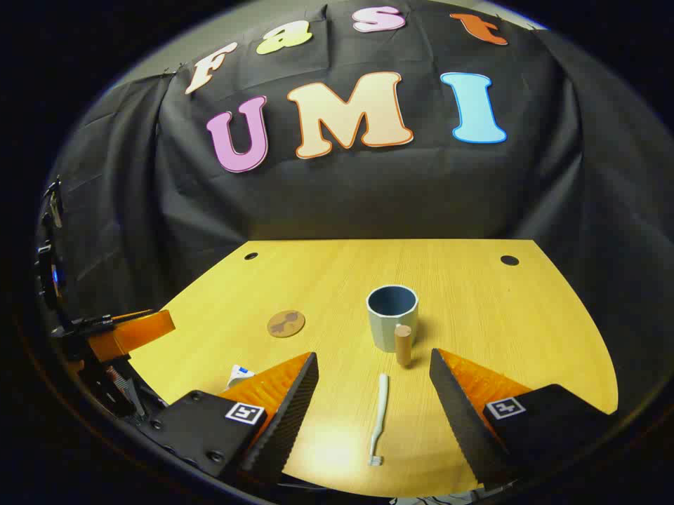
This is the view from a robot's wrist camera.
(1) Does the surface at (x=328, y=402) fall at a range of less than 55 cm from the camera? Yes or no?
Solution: Yes
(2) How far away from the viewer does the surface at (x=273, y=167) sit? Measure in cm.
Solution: 71.6 cm
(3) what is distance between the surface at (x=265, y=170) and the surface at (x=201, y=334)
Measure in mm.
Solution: 619 mm
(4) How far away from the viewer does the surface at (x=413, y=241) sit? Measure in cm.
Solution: 70.1 cm
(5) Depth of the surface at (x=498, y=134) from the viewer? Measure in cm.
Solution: 44.6 cm
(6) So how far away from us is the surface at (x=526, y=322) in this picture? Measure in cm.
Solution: 29.3 cm
